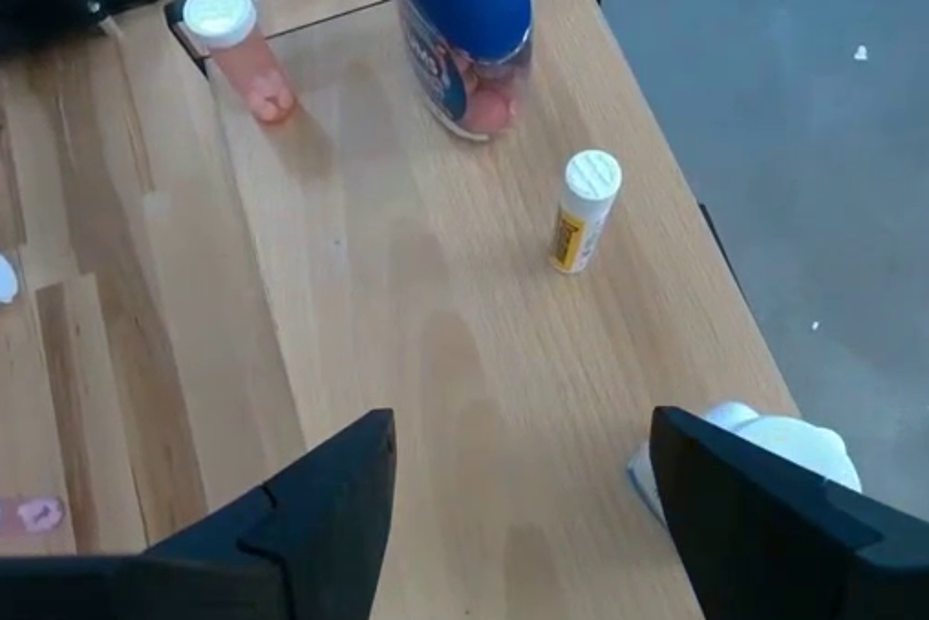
If the blue-lidded jar slides right in the image, does the sideways gap between it and the pinkish bottle at pixel (238, 39) get smaller?
A) yes B) no
B)
Which side of the blue-lidded jar, right or left, should a spoon go if it must sit between the blue-lidded jar and the pinkish bottle at pixel (238, 39) in the picture?
A) left B) right
A)
